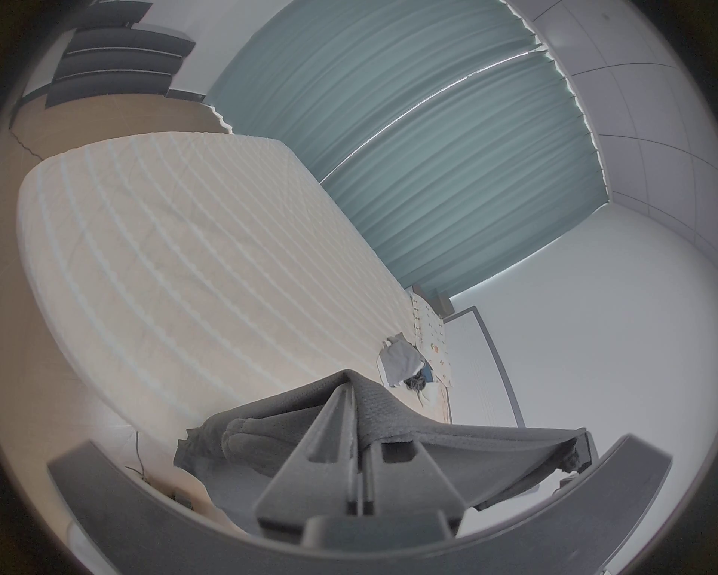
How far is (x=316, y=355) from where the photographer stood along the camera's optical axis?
0.54 metres

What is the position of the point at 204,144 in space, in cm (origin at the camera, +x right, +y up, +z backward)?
(-58.2, 54.2, -50.6)

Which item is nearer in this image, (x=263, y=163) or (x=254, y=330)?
(x=254, y=330)

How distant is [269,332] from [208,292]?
17.4 centimetres

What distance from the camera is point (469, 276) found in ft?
6.00

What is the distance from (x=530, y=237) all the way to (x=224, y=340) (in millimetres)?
2344

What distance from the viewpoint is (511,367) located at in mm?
1028

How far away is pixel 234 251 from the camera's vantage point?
47.1 centimetres

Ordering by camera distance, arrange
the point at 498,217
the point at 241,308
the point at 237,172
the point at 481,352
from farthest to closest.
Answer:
the point at 498,217
the point at 481,352
the point at 237,172
the point at 241,308

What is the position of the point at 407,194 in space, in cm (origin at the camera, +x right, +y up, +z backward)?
(41.4, 78.3, -152.1)

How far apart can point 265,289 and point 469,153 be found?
173.9 centimetres

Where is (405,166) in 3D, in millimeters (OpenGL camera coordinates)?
(385, 979, -1398)

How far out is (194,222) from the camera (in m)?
0.39

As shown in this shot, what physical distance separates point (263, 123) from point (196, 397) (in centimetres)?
206.9

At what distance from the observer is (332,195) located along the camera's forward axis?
1621 mm

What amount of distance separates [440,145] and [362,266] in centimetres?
118.9

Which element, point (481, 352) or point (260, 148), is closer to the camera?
point (260, 148)

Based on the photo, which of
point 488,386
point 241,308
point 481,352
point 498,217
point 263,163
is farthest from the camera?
point 498,217

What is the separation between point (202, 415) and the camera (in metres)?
0.24

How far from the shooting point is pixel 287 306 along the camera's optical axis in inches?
21.27

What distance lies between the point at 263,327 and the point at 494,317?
1683 millimetres

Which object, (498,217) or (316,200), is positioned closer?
(316,200)

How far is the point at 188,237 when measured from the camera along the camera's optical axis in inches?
14.44
